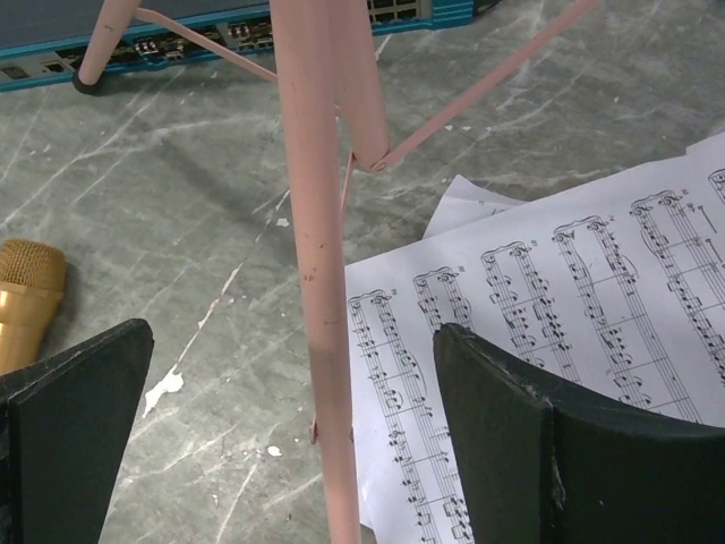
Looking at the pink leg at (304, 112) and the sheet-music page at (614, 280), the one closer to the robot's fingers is the pink leg.
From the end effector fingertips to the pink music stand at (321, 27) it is 0.08 metres.
